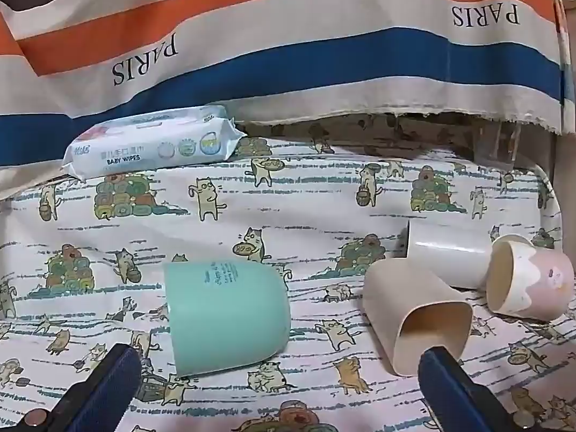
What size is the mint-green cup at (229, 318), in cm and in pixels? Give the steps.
Physical size ≈ 8.8 cm
Edges: (220, 256), (237, 368)
Size in pixels = √((237 − 220)² + (368 − 256)²) = 113 px
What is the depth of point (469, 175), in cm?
42.0
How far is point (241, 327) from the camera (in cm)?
22.6
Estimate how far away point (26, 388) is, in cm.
21.2
